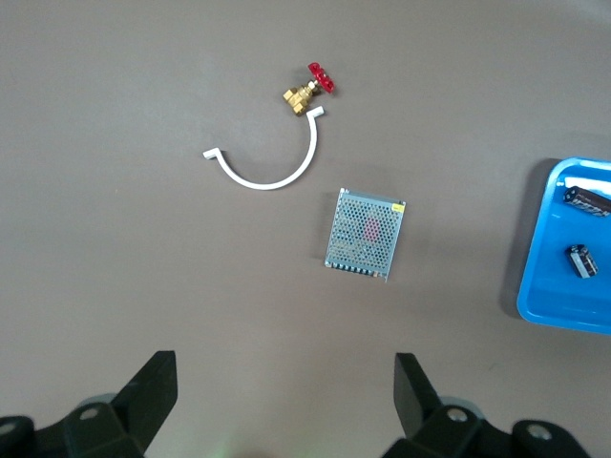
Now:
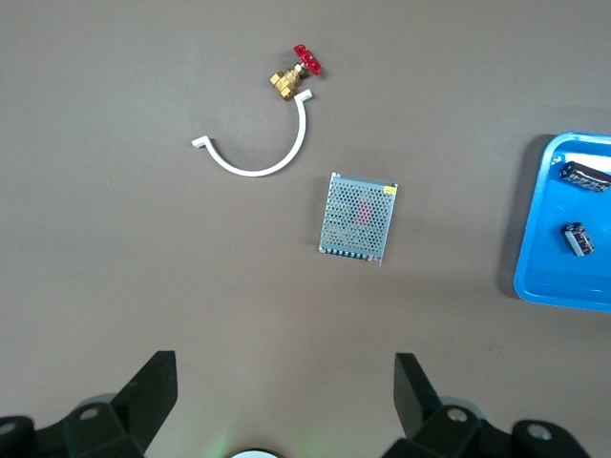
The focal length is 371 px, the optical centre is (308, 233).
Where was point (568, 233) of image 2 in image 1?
[574, 254]
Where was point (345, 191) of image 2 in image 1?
[353, 207]
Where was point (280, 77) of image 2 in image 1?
[293, 93]
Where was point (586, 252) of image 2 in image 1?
[591, 274]
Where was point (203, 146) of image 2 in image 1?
[214, 158]
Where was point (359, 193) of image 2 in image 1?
[367, 209]
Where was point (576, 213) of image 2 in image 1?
[579, 235]
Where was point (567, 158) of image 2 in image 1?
[570, 183]
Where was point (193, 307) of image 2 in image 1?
[197, 317]
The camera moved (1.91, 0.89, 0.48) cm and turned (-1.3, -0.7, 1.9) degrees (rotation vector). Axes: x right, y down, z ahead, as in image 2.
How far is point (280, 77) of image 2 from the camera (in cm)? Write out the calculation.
Same point in image 1: (293, 93)
Lens distortion: small
With the camera's turn undone = (293, 93) rotated by (1.3, 0.7, -1.9) degrees = (293, 84)
Disparity in x = 293 - 280 = 13 px
Pixels from centre = 293 - 308 = -15 px
Depth = (focal length * move right - pixels from centre * move ahead) / disparity = (371 * 1.91 - (-15) * 0.48) / 13 = (708.61 - (-7.2)) / 13 = 715.81 / 13 = 55.1 cm
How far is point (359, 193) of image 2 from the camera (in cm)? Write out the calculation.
Same point in image 1: (367, 209)
Lens distortion: small
With the camera's turn undone = (367, 209) rotated by (1.3, 0.7, -1.9) degrees = (371, 198)
Disparity in x = 371 - 359 = 12 px
Pixels from centre = 371 - 308 = 63 px
Depth = (focal length * move right - pixels from centre * move ahead) / disparity = (371 * 1.91 - 63 * 0.48) / 12 = (708.61 - 30.24) / 12 = 678.37 / 12 = 56.5 cm
